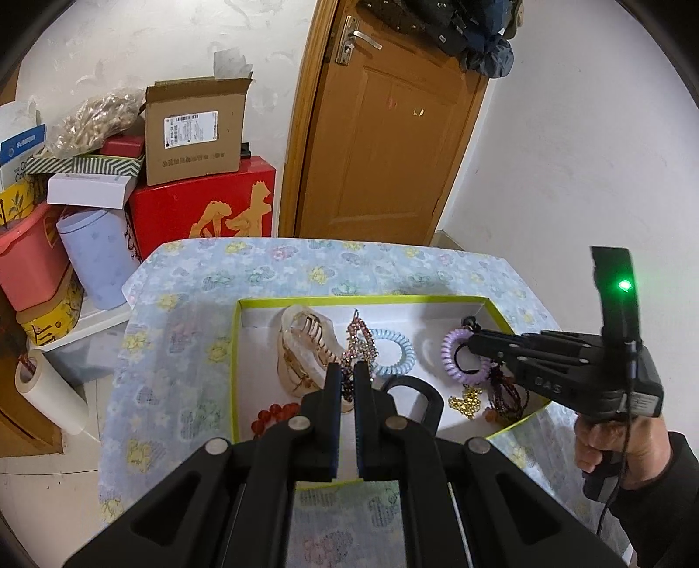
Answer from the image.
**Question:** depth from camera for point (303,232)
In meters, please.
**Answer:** Roughly 1.005 meters.

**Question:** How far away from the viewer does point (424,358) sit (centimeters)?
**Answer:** Roughly 24.9 centimeters.

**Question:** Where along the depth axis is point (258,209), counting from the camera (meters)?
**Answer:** I'd estimate 0.699 meters.

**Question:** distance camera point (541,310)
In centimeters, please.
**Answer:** Depth: 37.0 centimeters.

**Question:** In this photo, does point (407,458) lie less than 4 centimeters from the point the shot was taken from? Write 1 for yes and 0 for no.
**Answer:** 0

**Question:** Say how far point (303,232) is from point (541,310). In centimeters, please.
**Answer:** Somewhere around 85.2 centimeters.

